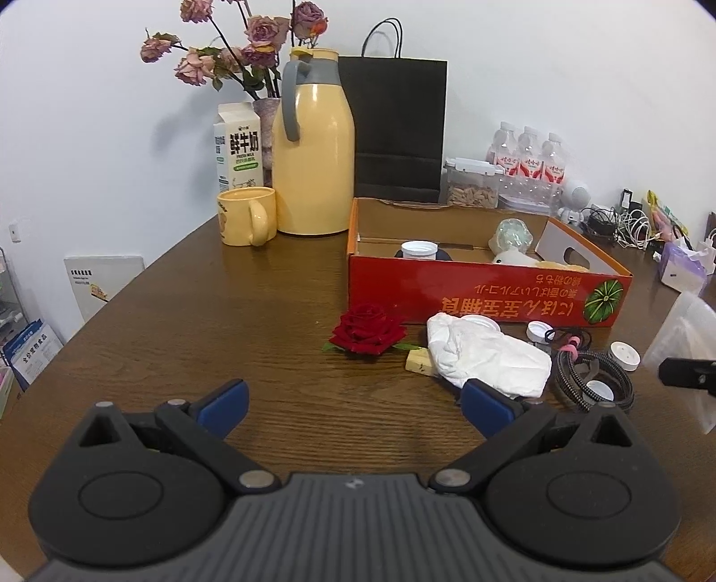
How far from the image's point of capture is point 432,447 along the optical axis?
0.20 m

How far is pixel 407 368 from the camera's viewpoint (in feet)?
0.88

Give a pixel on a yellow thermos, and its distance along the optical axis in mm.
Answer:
[311,148], 473 mm

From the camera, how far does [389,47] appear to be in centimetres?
58.0

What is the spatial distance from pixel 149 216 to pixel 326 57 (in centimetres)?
67.4

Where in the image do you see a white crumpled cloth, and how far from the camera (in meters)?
(483,354), 0.251 meters

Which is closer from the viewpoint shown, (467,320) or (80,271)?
(467,320)

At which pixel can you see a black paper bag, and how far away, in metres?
(398,130), 0.581 metres

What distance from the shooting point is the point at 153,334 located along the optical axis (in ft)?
0.98

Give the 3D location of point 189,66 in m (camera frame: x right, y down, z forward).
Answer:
(-0.283, -0.395, 0.412)

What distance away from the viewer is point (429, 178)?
618 mm

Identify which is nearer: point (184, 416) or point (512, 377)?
point (184, 416)

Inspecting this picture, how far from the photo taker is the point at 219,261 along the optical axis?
450mm

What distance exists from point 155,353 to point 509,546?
1.045 ft

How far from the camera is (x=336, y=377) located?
0.26 metres

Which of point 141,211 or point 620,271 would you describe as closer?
point 620,271

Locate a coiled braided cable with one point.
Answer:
(591, 381)

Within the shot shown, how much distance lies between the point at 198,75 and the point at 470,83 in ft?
1.85

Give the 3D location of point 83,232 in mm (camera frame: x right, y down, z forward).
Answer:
(-915, -223, 829)

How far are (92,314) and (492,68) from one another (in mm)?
1489

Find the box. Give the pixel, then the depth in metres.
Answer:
[488, 296], 0.303 metres

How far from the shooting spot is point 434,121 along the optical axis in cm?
56.0
